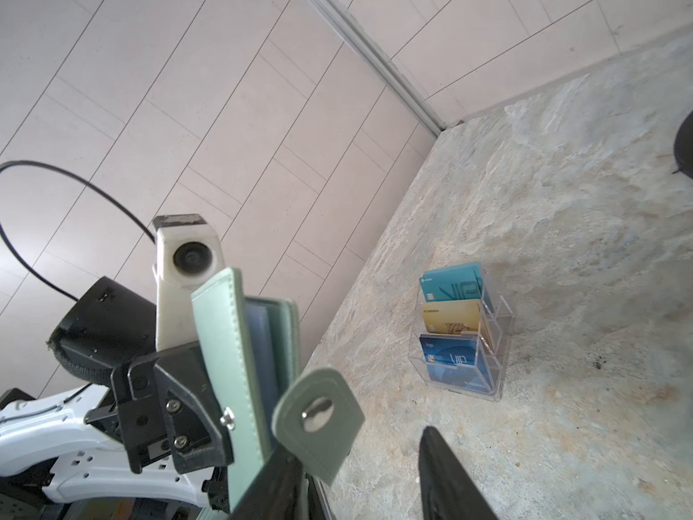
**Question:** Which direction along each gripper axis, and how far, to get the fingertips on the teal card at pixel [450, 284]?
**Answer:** right: 0.120 m, then down: 0.090 m, then forward: 0.259 m

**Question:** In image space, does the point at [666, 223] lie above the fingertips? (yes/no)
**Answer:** yes

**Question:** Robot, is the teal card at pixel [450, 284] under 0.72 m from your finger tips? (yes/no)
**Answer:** yes

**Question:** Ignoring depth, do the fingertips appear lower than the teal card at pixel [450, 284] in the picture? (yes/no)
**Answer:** yes

